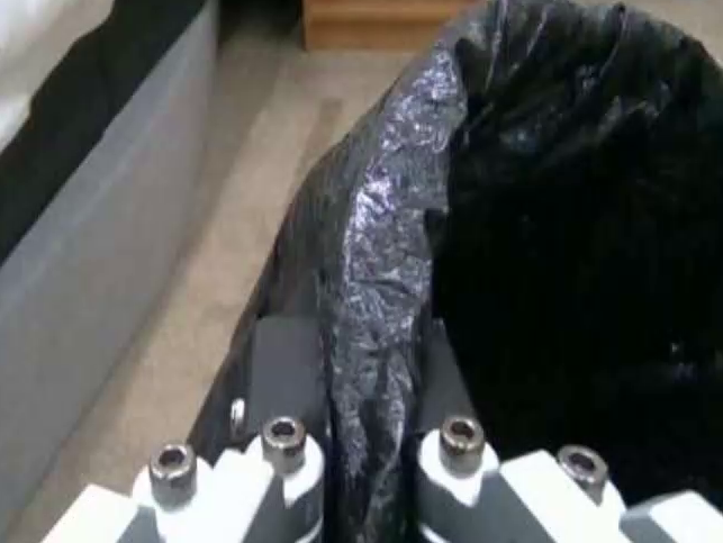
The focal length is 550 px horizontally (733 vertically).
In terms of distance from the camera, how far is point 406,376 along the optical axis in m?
0.099

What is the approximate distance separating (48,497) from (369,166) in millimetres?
543

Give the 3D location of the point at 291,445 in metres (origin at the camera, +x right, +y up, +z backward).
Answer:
(-0.011, -0.021, -0.086)

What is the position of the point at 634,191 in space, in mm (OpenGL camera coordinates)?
(91, 20, -196)

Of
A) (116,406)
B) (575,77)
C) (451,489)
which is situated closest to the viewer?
(451,489)

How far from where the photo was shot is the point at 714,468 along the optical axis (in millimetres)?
213

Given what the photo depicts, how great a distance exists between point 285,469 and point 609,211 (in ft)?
0.503

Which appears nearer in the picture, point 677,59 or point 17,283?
point 677,59

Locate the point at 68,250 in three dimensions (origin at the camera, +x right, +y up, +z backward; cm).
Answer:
(-28.9, 1.7, -51.2)

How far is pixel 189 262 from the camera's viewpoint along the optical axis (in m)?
0.768

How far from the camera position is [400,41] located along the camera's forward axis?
1233 millimetres

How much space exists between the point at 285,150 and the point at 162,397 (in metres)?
0.460

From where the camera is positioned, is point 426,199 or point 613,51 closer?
point 426,199

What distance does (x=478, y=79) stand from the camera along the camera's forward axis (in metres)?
0.154

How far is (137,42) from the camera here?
0.663 metres

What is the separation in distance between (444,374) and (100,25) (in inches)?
23.22

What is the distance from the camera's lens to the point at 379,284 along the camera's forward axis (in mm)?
107

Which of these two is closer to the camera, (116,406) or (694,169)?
(694,169)

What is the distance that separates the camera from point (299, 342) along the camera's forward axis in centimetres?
11.0

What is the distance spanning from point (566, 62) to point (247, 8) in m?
1.423

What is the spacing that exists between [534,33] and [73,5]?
1.427 ft

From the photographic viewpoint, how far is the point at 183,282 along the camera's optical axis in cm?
74.2

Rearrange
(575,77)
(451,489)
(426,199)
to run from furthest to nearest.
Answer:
(575,77) → (426,199) → (451,489)
